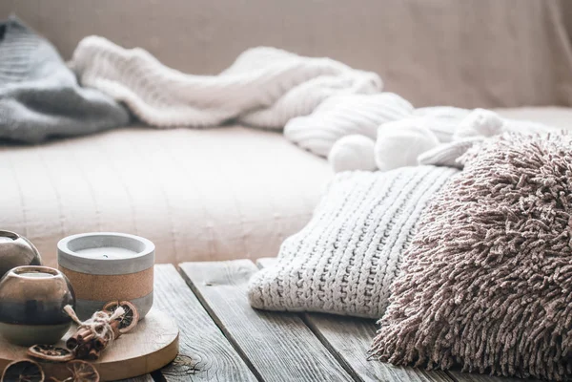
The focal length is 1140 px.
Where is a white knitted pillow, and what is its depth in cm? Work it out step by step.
Position in the image: (349, 244)
Opposite edges: (271, 309), (450, 168)
Apparent span = √((450 − 271)² + (309 − 168)²) = 228 px
Actual span ≈ 27.8 cm
Depth = focal length × actual span / apparent span = 1140 × 27.8 / 228 = 139.0 cm
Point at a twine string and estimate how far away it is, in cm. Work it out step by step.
Position in the image: (97, 323)
Opposite edges: (64, 310), (112, 328)
Apparent span = √((112 − 64)² + (328 − 310)²) = 51 px
Actual span ≈ 5.2 cm
Depth = focal length × actual span / apparent span = 1140 × 5.2 / 51 = 116.2 cm
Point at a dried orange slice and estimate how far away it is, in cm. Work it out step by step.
Position in the image: (51, 353)
Opposite edges: (28, 350), (74, 356)
Apparent span = √((74 − 28)² + (356 − 350)²) = 46 px
Actual span ≈ 4.6 cm
Depth = focal length × actual span / apparent span = 1140 × 4.6 / 46 = 114.0 cm
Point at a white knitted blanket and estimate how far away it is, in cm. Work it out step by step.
Position in the image: (285, 105)
Opposite edges: (71, 63), (541, 128)
Apparent span = √((541 − 71)² + (128 − 63)²) = 474 px
Actual span ≈ 99.4 cm
Depth = focal length × actual span / apparent span = 1140 × 99.4 / 474 = 239.1 cm
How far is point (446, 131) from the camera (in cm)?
186.6
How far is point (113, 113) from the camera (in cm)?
231.7
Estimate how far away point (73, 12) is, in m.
2.55
